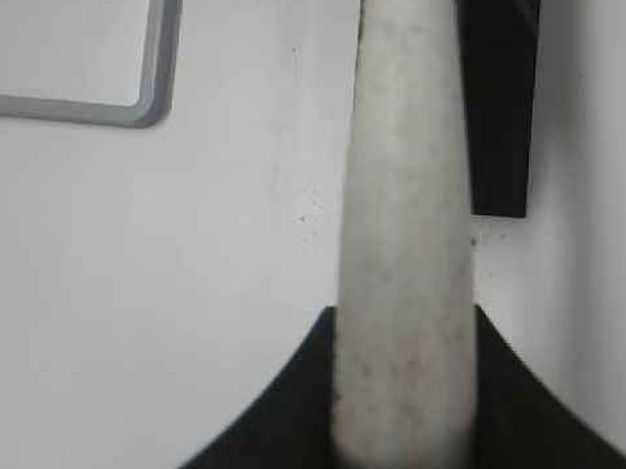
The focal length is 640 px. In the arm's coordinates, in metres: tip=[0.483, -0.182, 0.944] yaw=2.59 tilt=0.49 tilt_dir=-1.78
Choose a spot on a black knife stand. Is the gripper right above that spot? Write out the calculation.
Black knife stand: pixel (503, 74)
Where the gripper would land: (404, 356)
Offset right in the picture ≈ 0.018 m
Offset up in the picture ≈ 0.095 m
Picture right, in the arm's axes = (cos(yaw), sin(yaw)) = (cos(2.59), sin(2.59)) = (-0.852, 0.524)
Picture up, in the arm's axes = (-sin(yaw), cos(yaw)) = (-0.524, -0.852)
Move = offset right × picture right + offset up × picture up = 0.018 × (-0.852, 0.524) + 0.095 × (-0.524, -0.852) = (-0.065, -0.072) m
New position = tip + move = (0.483, -0.182) + (-0.065, -0.072) = (0.418, -0.254) m
Length of the move = √((-0.065)² + (-0.072)²) = 0.097 m
Lined up (within 0.02 m)? 0.097 ≥ 0.02, so no
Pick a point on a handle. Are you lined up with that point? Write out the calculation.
Handle: pixel (401, 220)
Where the gripper would land: (404, 356)
Offset right in the picture ≈ 0.007 m
Offset up in the picture ≈ 0.025 m
Picture right, in the arm's axes = (cos(yaw), sin(yaw)) = (cos(2.59), sin(2.59)) = (-0.852, 0.524)
Picture up, in the arm's axes = (-sin(yaw), cos(yaw)) = (-0.524, -0.852)
Move = offset right × picture right + offset up × picture up = 0.007 × (-0.852, 0.524) + 0.025 × (-0.524, -0.852) = (-0.019, -0.018) m
New position = tip + move = (0.483, -0.182) + (-0.019, -0.018) = (0.464, -0.200) m
Length of the move = √((-0.019)² + (-0.018)²) = 0.026 m
Lined up (within 0.02 m)? 0.026 ≥ 0.02, so no
